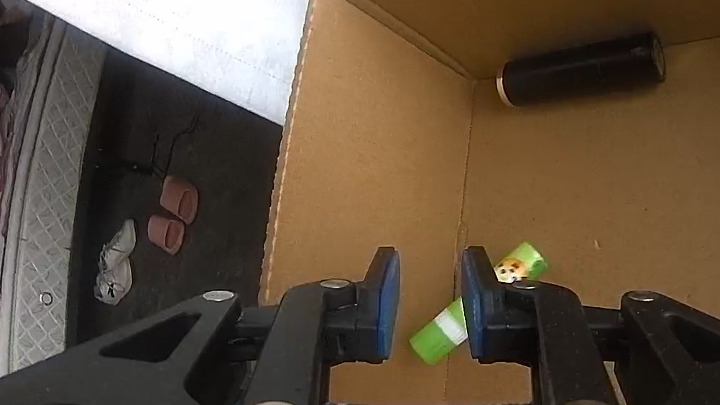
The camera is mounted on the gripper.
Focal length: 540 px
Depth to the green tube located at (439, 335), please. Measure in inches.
I'd estimate 8.4 in.
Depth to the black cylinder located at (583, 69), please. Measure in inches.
I'd estimate 8.7 in.
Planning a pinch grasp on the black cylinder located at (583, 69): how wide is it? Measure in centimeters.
Around 2.2 cm, I'd say.
